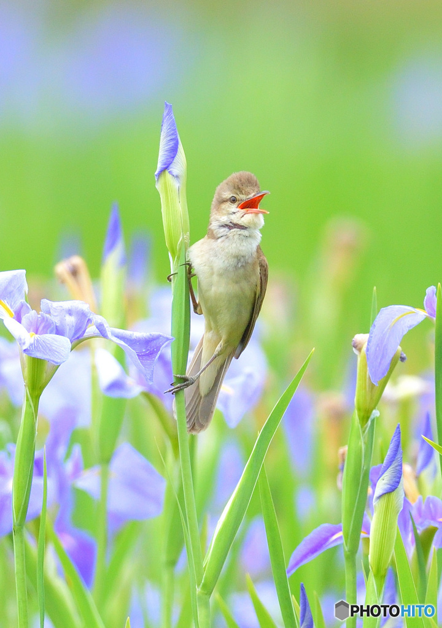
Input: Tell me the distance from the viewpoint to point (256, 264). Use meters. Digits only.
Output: 0.824
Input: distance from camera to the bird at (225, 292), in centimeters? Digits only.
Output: 78.3
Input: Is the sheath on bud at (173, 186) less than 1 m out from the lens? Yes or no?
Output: Yes
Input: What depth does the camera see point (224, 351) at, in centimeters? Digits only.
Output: 76.7
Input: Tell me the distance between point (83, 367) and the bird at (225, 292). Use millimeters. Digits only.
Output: 211
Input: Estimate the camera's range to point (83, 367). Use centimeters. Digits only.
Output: 94.8
